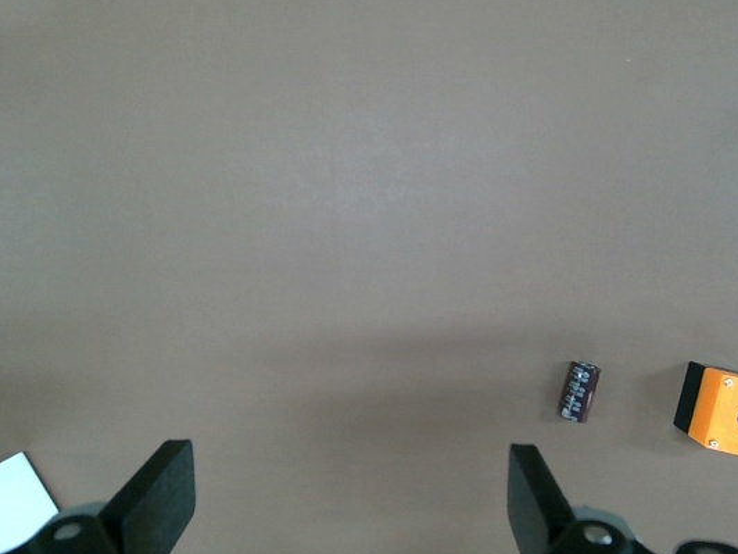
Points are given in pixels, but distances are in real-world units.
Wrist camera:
Checking: how far is the spot at pixel column 97, row 461 from the spot at pixel column 371, row 479?
317 mm

Please compute the straight-line distance between the spot at pixel column 323, row 328 and the spot at pixel column 52, row 429.
338 mm

Let me know whether the spot at pixel column 630, row 458 is farther from the camera than 200 mm.
Yes

Estimate how far from the lens the spot at pixel column 371, row 479 is.
619 mm

What's the depth of the spot at pixel column 52, row 429 in this frame?
636 mm

how far between the spot at pixel column 630, row 458 and the spot at pixel column 39, row 403
680 mm

